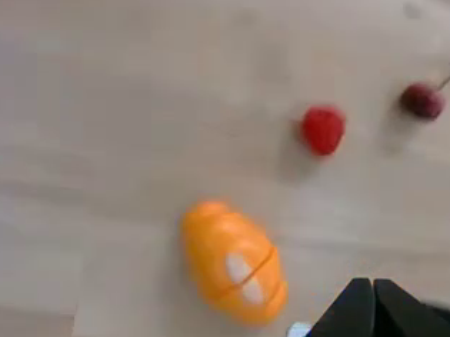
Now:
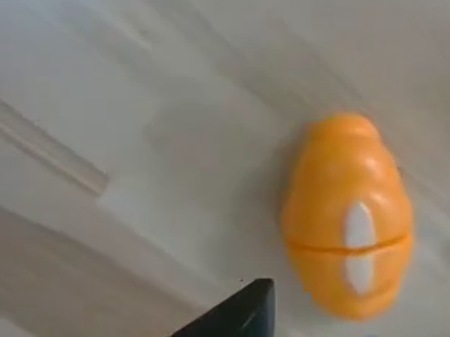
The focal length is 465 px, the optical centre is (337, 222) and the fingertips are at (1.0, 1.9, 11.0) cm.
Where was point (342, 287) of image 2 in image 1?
[249, 305]
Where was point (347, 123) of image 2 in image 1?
[201, 210]
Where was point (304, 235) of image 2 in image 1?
[212, 288]
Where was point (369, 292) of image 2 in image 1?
[266, 299]
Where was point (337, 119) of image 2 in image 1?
[194, 211]
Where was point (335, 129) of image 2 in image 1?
[195, 217]
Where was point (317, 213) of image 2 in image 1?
[211, 272]
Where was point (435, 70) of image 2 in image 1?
[239, 149]
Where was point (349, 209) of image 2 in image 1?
[227, 260]
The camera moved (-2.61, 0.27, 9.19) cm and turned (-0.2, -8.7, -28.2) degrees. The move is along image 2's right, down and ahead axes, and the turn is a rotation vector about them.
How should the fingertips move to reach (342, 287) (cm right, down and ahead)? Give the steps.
Same point in image 1: (249, 305)
Lens distortion: small
Without the rotation = (249, 305) rotated by (0.2, 8.7, 28.2) degrees = (290, 268)
Shift in x = 290 - 342 = -52 px
Pixels from centre = 290 - 337 = -47 px
Depth = (focal length * move right - pixels from centre * move ahead) / shift = (465 * (-2.61) - (-47) * 9.19) / (-52) = (-1213.65 - (-431.93)) / (-52) = -781.72 / (-52) = 15.0 cm
Right of the camera = (x - centre x) * depth / focal length = (342 - 337) * 15.0 / 465 = 0.2 cm
Down from the camera = (y - centre y) * depth / focal length = (287 - 222) * 15.0 / 465 = 2.1 cm
From the fingertips = (right, down, depth) - fingertips = (0.2, 2.1, 15.0) - (1.0, 1.9, 11.0) = (-0.8, 0.2, 4.0) cm
Between the fingers? no
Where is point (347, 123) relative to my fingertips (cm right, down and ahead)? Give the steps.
Same point in image 1: (201, 210)
Lens distortion: small
Without the rotation = (201, 210) rotated by (0.2, 8.7, 28.2) degrees = (294, 165)
Shift in x = 294 - 347 = -53 px
Pixels from centre = 294 - 337 = -43 px
Depth = (focal length * move right - pixels from centre * move ahead) / shift = (465 * (-2.61) - (-43) * 9.19) / (-53) = (-1213.65 - (-395.17)) / (-53) = -818.48 / (-53) = 15.4 cm
Right of the camera = (x - centre x) * depth / focal length = (347 - 337) * 15.4 / 465 = 0.3 cm
Down from the camera = (y - centre y) * depth / focal length = (123 - 222) * 15.4 / 465 = -3.3 cm
From the fingertips = (right, down, depth) - fingertips = (0.3, -3.3, 15.4) - (1.0, 1.9, 11.0) = (-0.7, -5.2, 4.4) cm
Between the fingers? no
